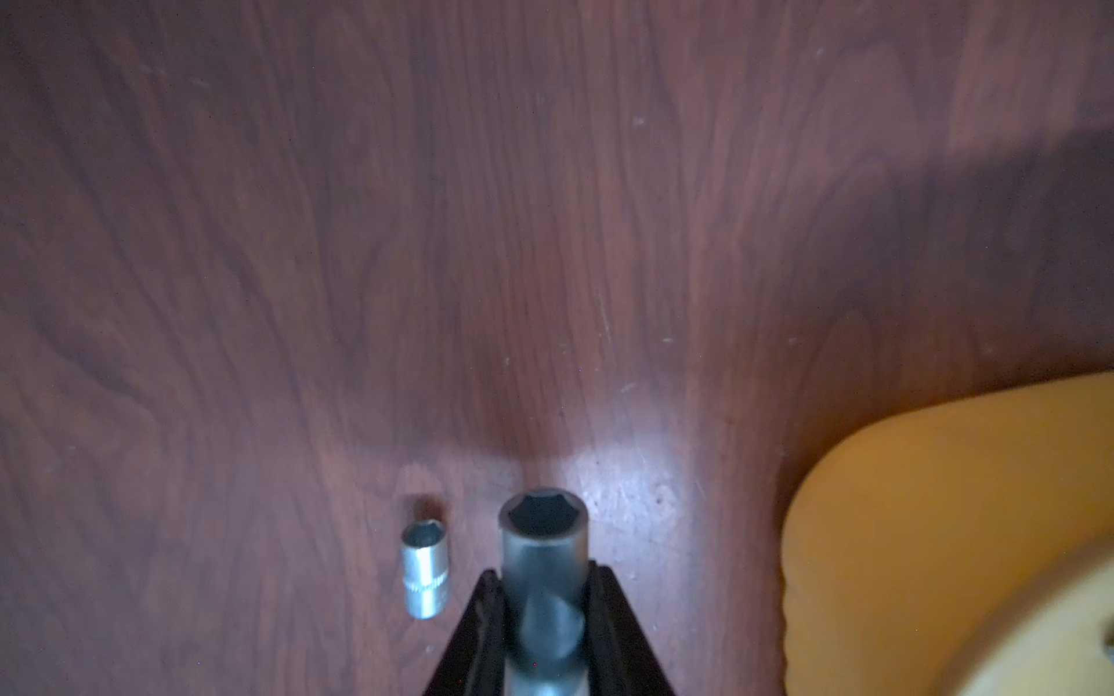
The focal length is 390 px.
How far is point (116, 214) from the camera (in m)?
0.108
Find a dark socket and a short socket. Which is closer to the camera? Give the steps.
Dark socket: pixel (546, 537), depth ≈ 7.7 cm
Short socket: pixel (425, 569), depth ≈ 12.0 cm
Compare the depths: 7.7 < 12.0
Closer: dark socket
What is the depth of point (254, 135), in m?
0.104
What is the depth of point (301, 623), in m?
0.140
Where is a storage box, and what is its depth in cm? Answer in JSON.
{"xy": [903, 511], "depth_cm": 8.7}
